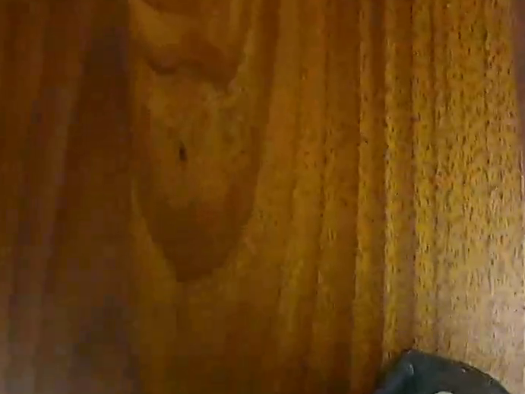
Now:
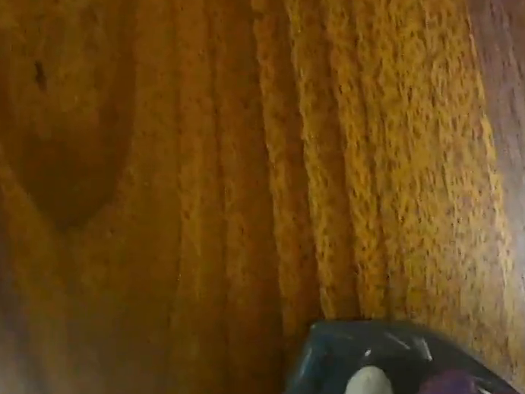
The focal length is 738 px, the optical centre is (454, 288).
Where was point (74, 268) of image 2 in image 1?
[188, 310]
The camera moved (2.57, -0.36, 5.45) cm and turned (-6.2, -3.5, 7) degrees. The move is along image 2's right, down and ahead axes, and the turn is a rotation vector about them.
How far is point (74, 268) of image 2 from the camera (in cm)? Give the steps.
Same point in image 1: (188, 310)
Lens distortion: too large to triangulate
Depth by eye ≈ 18.2 cm
